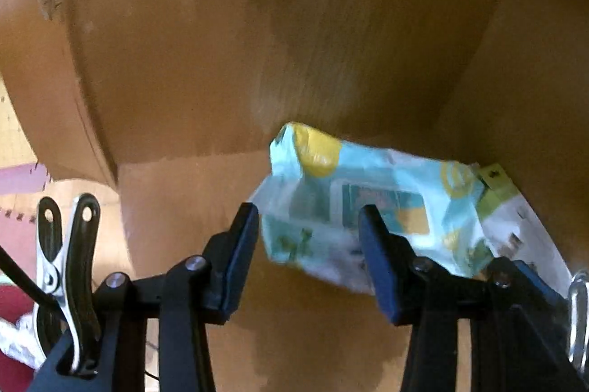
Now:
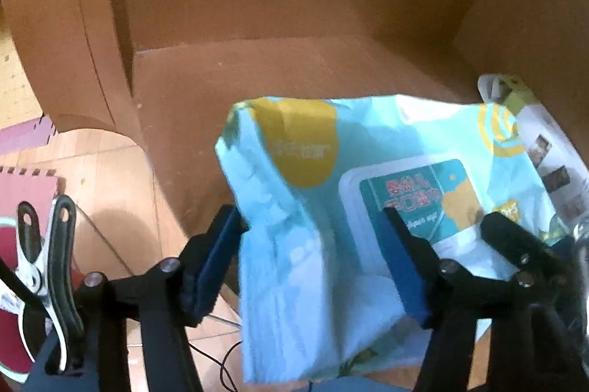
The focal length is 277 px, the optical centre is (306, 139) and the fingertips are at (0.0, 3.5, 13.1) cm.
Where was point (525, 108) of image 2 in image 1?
[501, 206]
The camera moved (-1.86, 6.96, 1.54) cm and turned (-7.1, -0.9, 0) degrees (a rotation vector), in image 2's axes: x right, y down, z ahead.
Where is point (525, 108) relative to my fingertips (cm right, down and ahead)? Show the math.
In image 1: (501, 206)
Lens distortion: too large to triangulate
Estimated depth ≈ 20.4 cm
Right of the camera ≈ 21.2 cm
Down from the camera ≈ -3.0 cm
Offset = (right, down, depth) - fingertips = (21.2, -3.0, 20.4) - (0.0, 3.5, 13.1) = (21.2, -6.5, 7.3) cm
Between the fingers? no
